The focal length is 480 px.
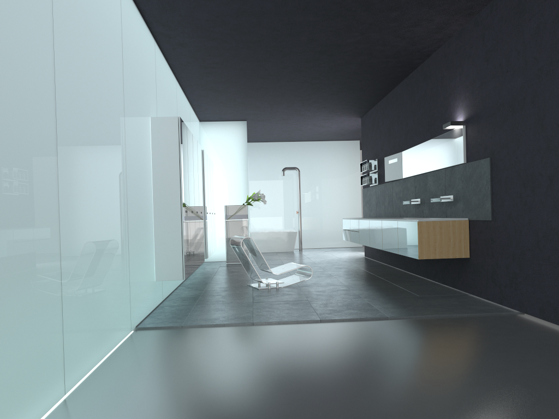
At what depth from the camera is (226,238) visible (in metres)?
12.2

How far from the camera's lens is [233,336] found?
16.2 feet

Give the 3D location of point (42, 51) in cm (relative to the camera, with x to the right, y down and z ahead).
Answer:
(-154, -110, 315)

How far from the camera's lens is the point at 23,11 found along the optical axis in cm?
289

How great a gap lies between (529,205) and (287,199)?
1192cm

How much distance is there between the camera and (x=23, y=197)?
111 inches

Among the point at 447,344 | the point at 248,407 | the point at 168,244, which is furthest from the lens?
the point at 168,244

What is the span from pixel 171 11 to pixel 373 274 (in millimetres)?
5875

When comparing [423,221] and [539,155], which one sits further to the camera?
[423,221]

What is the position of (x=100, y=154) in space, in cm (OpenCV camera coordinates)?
(-159, -58, 429)

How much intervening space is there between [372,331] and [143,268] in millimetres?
2795

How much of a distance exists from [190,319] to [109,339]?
1.36 m

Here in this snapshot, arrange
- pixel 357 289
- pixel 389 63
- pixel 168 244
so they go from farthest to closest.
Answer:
pixel 389 63 > pixel 357 289 > pixel 168 244

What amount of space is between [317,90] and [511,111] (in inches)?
201

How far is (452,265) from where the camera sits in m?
7.44

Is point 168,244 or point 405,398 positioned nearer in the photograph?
point 405,398

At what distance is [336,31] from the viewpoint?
6.86 meters

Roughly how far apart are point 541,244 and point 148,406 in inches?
167

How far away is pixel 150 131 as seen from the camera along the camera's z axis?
6.51 meters

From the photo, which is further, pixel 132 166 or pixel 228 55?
pixel 228 55

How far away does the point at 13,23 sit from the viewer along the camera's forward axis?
9.05 feet

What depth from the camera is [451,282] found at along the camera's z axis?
748cm

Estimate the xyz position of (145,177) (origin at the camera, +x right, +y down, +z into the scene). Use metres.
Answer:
(-1.69, -0.54, 6.11)
